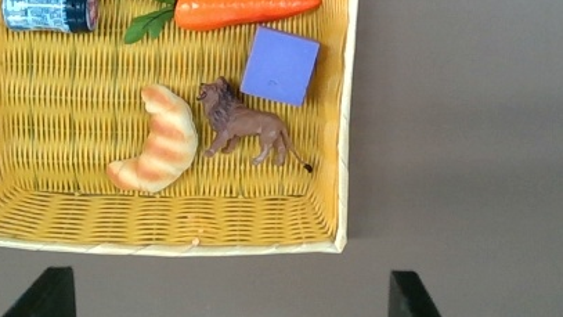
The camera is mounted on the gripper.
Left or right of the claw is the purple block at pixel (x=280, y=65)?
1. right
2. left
1

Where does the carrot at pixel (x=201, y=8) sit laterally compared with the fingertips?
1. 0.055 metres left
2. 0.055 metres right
1

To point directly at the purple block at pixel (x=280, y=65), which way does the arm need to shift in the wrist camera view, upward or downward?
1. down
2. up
2

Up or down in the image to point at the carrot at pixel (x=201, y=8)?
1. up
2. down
1

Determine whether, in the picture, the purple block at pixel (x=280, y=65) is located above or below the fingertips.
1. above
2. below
1

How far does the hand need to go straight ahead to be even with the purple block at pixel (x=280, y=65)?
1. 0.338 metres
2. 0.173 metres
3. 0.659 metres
1

